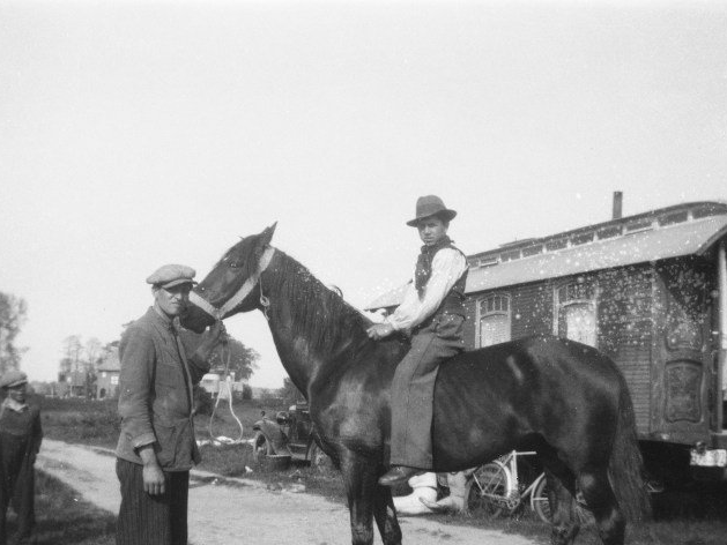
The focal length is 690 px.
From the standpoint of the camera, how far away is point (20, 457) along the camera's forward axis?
808 centimetres

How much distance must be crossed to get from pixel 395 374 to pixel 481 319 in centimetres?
876

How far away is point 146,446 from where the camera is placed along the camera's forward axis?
3.61 metres

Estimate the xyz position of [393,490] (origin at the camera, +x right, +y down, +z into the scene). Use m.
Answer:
(0.51, 3.67, 11.60)

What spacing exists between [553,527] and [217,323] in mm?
3337

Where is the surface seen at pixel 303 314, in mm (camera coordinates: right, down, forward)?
(-460, 323, 5259)

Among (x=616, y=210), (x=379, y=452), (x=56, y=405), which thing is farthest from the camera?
(x=56, y=405)

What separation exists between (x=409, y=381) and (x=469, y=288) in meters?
8.93

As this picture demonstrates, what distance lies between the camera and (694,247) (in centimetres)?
867

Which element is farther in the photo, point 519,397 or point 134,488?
point 519,397

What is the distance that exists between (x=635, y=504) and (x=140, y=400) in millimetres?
3599

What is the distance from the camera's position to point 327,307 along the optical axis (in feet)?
17.4

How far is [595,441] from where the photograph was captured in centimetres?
498

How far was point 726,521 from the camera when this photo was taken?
9.13m

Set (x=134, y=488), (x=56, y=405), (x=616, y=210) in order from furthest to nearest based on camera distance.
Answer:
(x=56, y=405), (x=616, y=210), (x=134, y=488)

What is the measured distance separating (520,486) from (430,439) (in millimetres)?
5878

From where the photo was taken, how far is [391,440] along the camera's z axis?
15.8ft

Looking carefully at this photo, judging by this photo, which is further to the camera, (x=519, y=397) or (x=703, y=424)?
(x=703, y=424)

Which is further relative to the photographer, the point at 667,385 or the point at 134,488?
the point at 667,385

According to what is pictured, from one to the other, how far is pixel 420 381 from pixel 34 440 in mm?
5752

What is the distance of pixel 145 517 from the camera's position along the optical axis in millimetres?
3689

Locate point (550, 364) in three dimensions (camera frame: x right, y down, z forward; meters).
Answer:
(1.39, 0.68, 5.12)

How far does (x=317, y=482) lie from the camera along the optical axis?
44.4 ft
